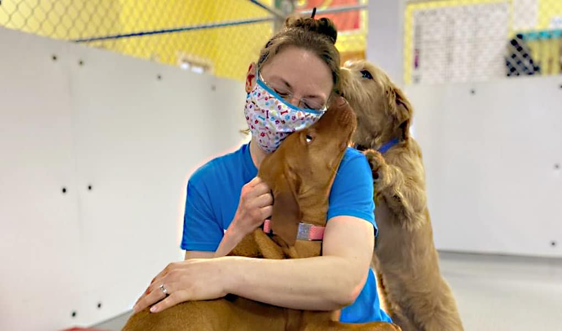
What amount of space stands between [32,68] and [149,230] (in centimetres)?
129

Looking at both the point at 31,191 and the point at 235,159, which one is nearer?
the point at 235,159

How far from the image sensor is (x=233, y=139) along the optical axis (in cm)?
406

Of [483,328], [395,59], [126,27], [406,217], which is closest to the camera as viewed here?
[406,217]

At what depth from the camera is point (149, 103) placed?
10.1 ft

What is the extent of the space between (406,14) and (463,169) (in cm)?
323

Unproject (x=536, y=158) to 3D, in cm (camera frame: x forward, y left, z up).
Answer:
(407, -237, 7)

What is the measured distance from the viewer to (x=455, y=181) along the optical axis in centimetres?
430

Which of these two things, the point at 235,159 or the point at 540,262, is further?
the point at 540,262

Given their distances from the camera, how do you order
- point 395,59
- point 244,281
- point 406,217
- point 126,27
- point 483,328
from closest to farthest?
point 244,281 → point 406,217 → point 483,328 → point 395,59 → point 126,27

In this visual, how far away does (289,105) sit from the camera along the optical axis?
1.33 metres

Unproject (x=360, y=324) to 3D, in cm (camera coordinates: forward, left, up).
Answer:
(122, -22, -44)

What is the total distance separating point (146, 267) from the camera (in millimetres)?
3074

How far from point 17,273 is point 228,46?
651 centimetres

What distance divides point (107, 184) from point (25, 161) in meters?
0.54

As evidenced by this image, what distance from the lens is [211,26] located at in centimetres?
386

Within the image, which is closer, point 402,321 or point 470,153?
point 402,321

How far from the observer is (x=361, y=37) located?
7.11m

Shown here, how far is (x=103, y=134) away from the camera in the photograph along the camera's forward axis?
8.96ft

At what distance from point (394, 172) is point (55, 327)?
1.99 m

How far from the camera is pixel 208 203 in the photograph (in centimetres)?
142

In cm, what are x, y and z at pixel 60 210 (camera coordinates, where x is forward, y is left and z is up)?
(244, 123, -25)

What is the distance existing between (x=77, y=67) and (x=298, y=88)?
5.94ft
